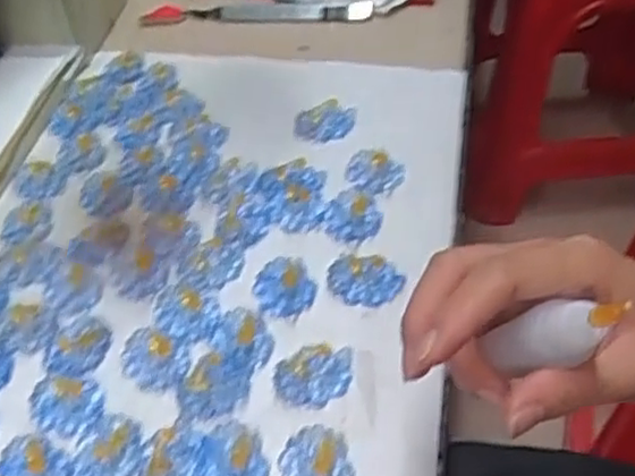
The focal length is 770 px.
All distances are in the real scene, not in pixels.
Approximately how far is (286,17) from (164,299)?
0.936 ft

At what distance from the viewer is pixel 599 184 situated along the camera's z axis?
134.8cm

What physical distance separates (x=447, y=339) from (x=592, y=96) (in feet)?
4.844

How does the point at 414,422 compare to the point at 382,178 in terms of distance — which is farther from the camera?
the point at 382,178

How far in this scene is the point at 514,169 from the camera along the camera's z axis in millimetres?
1346

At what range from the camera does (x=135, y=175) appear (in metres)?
0.467

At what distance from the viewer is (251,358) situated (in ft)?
1.198

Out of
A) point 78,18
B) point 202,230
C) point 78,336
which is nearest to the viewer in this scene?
point 78,336

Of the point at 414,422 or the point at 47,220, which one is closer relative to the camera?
the point at 414,422

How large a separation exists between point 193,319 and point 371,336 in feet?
0.295

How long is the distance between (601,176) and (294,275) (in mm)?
1062

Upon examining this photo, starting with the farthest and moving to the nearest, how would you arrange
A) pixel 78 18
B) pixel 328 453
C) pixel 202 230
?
1. pixel 78 18
2. pixel 202 230
3. pixel 328 453

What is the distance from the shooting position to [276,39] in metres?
0.607

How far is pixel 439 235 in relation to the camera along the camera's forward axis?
57.7 cm

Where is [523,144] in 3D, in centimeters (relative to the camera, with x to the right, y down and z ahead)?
(33.7, -15.4, 132.9)

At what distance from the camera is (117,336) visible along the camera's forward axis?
38.2 centimetres

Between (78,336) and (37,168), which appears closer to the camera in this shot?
(78,336)

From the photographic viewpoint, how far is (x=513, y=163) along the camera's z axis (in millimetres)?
1342

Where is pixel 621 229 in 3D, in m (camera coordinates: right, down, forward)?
(0.512, -0.013, 1.376)

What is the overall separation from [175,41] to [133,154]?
0.161m

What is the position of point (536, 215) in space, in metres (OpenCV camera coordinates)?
(0.371, -0.037, 1.370)

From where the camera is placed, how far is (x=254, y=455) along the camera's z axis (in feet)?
1.110

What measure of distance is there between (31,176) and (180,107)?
0.108 metres
